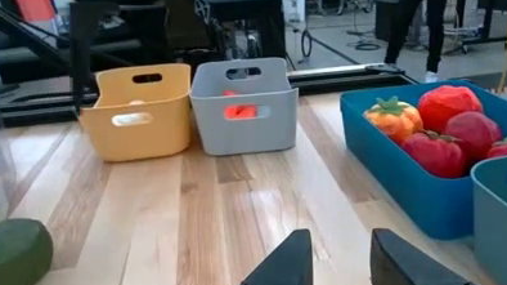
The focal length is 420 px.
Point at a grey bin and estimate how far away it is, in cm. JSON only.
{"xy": [254, 78], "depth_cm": 68.3}
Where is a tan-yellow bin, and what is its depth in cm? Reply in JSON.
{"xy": [137, 121], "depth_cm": 51.2}
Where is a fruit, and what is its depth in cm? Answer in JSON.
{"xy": [5, 259], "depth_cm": 31.5}
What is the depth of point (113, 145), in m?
0.526
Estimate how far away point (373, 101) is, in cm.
55.9
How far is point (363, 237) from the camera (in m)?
0.385
